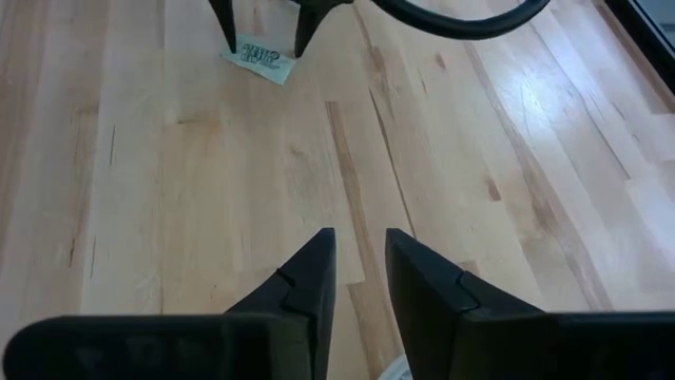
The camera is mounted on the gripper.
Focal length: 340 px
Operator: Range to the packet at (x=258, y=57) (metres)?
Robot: 0.305 m
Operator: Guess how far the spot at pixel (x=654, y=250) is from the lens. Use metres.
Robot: 0.288 m
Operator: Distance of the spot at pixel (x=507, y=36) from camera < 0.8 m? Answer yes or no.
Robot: Yes
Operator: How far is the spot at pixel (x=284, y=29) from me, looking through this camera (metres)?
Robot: 0.327 m
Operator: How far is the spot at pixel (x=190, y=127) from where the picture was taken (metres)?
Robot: 0.266 m
